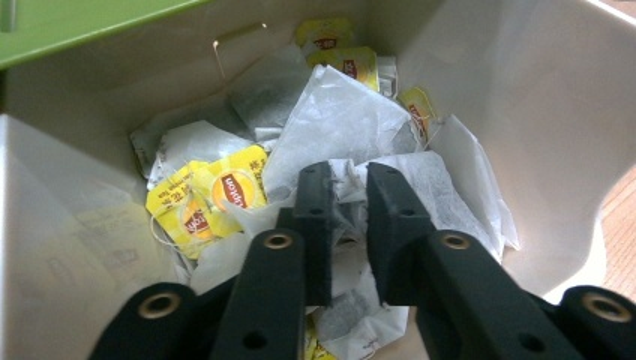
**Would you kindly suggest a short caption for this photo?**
Gripper reaching into a bin

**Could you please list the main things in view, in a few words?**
Tea bags, yellow tags, plastic bin, black gripper

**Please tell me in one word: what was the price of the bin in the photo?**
Unknown

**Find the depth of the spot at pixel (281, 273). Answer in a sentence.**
From the lens, the spot at pixel (281, 273) is about 6.2 cm away.

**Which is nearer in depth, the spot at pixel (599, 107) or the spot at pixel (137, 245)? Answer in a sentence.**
Looking at the spot at pixel (599, 107) and the spot at pixel (137, 245), what sits nearer the lens is the spot at pixel (599, 107).

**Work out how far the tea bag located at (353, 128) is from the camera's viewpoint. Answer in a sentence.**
From where the picture was taken, the tea bag located at (353, 128) is about 11.1 cm away.

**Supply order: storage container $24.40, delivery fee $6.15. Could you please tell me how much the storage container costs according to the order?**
$24.40

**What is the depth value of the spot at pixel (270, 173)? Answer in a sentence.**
The distance between the camera and the spot at pixel (270, 173) comes out to 11.5 cm.

